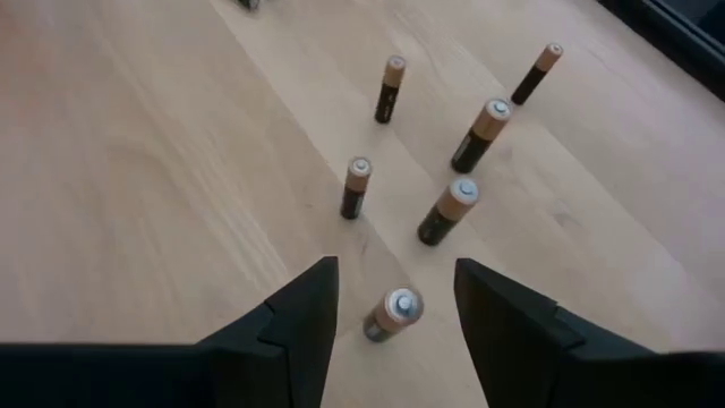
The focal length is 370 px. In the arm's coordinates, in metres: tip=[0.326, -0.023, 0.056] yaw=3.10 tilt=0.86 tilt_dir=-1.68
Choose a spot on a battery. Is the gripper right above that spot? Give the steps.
Battery: at (494, 115)
Going straight down, the gripper lands at: (375, 313)
Error right in the picture ≈ 0.052 m
Error up in the picture ≈ 0.083 m
Picture right, in the arm's axes = (cos(yaw), sin(yaw)) = (cos(3.10), sin(3.10)) = (-0.999, 0.042)
Picture up, in the arm's axes = (-sin(yaw), cos(yaw)) = (-0.042, -0.999)
Move = error right × picture right + error up × picture up = 0.052 × (-0.999, 0.042) + 0.083 × (-0.042, -0.999) = (-0.055, -0.081) m
Target = tip + move = (0.326, -0.023) + (-0.055, -0.081) = (0.271, -0.104) m
Distance to move = √((-0.055)² + (-0.081)²) = 0.098 m
Lined up (within 0.02 m)? 0.098 ≥ 0.02, so no
